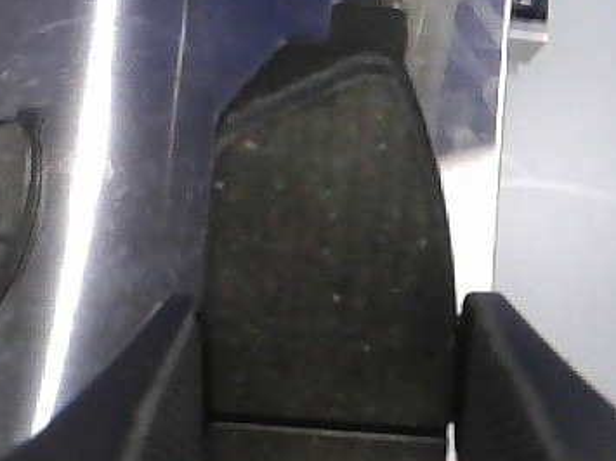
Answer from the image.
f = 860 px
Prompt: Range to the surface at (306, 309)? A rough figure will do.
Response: Looks like 13 cm.

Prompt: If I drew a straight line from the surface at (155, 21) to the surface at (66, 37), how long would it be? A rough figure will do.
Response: Estimated: 4 cm.

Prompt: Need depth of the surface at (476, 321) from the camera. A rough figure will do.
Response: Roughly 11 cm.

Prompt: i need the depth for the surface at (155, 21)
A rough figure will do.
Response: Somewhere near 39 cm.

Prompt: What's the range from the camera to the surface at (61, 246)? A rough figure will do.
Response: I'd say 36 cm.

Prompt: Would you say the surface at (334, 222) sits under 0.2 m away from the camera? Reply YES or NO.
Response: YES

